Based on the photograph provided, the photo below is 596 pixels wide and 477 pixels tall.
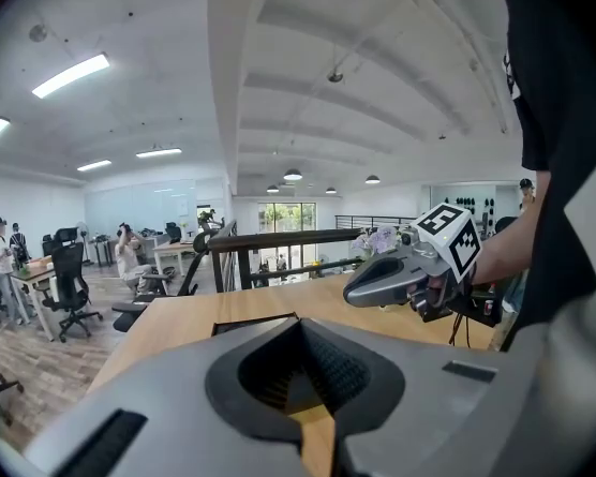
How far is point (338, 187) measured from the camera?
6.998 m

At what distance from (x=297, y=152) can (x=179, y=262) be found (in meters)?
4.782

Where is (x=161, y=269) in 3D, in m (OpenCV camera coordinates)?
(-1.936, 0.436, 1.881)

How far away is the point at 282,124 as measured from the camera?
3858 millimetres

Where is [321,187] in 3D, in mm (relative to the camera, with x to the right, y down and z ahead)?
(1021, -2297, 6976)

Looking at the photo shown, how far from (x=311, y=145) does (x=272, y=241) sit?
16.496 ft

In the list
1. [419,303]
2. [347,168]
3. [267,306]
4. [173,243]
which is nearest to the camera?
[419,303]

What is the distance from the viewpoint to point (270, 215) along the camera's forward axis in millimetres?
6572

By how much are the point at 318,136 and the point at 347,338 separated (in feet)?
17.857

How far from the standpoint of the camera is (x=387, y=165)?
18.464ft

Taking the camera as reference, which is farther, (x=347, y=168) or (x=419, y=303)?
(x=347, y=168)

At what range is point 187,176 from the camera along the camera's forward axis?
14.170 feet

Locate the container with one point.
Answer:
[243,324]

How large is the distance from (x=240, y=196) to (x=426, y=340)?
6783 millimetres

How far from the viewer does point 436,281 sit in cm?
16.0

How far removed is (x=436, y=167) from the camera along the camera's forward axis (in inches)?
169.22

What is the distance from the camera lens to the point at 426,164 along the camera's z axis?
14.964ft

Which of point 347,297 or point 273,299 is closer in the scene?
point 347,297
